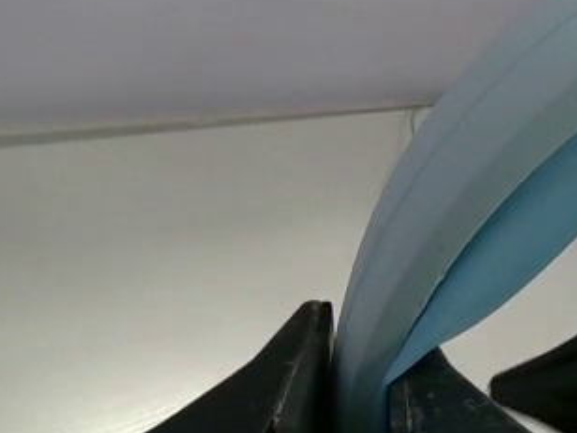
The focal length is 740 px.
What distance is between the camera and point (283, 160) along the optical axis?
784 millimetres

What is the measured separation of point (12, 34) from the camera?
0.596m

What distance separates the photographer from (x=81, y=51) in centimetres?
63.9

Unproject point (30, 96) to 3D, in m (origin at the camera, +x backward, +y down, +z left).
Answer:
(-0.665, -0.103, 0.218)

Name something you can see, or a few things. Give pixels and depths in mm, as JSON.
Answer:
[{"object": "headband", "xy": [532, 117], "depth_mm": 89}]

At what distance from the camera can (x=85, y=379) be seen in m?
0.582

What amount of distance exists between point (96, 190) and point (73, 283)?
3.84 inches

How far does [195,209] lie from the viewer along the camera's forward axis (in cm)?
70.8

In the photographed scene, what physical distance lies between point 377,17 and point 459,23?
0.118 metres

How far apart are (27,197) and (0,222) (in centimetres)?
3.2

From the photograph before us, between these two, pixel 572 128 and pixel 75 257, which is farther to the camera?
pixel 75 257

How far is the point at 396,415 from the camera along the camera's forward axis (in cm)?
8.7

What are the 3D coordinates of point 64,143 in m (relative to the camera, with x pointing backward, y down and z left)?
(-0.697, -0.066, 0.200)

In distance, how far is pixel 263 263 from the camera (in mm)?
703

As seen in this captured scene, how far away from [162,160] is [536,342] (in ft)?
1.433

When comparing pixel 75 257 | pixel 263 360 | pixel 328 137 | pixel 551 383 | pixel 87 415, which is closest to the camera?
pixel 263 360

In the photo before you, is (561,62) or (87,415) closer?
(561,62)

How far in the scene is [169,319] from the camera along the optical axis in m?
0.635
